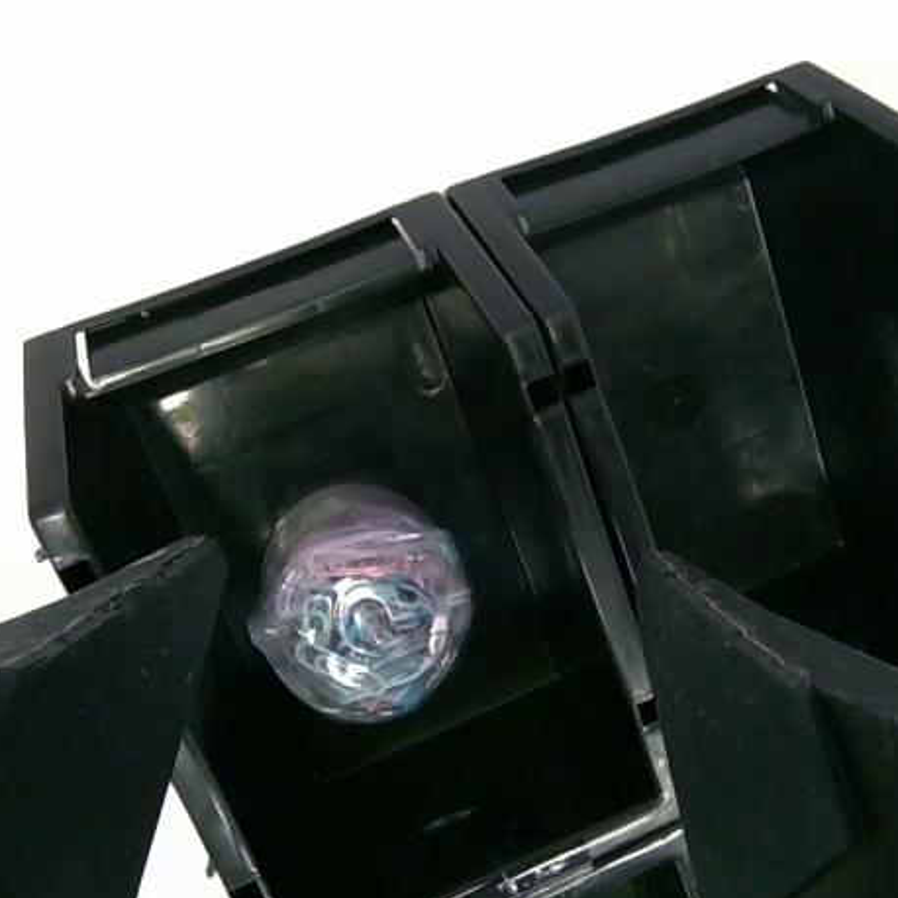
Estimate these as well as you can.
[request] Does the glittery silver roll at (x=363, y=600) lie on the left-hand or right-hand side of the gripper? Tell me briefly.
[reply] The glittery silver roll at (x=363, y=600)? left.
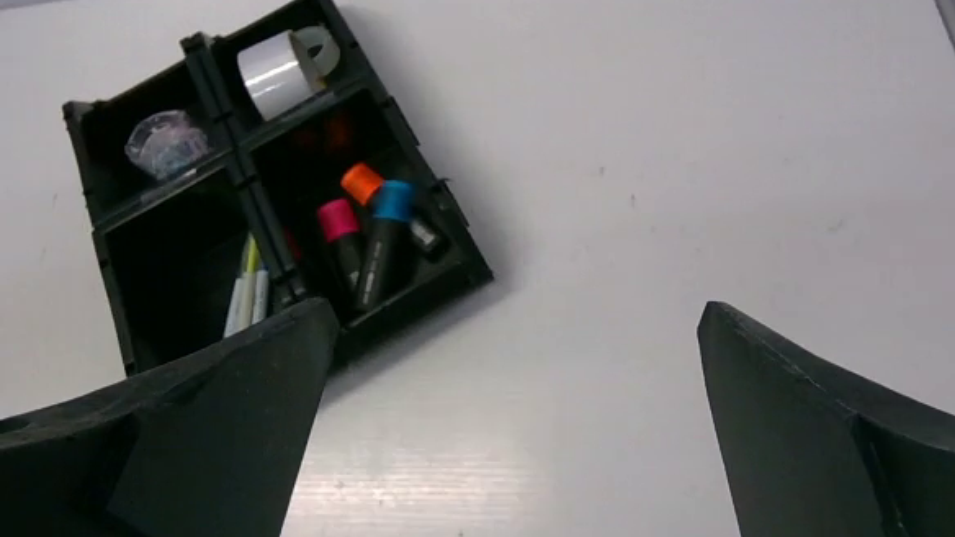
[request] Does the pale silvery tape roll at (x=283, y=71) lie on the left-hand or right-hand side of the gripper? Tell me briefly.
[reply] The pale silvery tape roll at (x=283, y=71)? left.
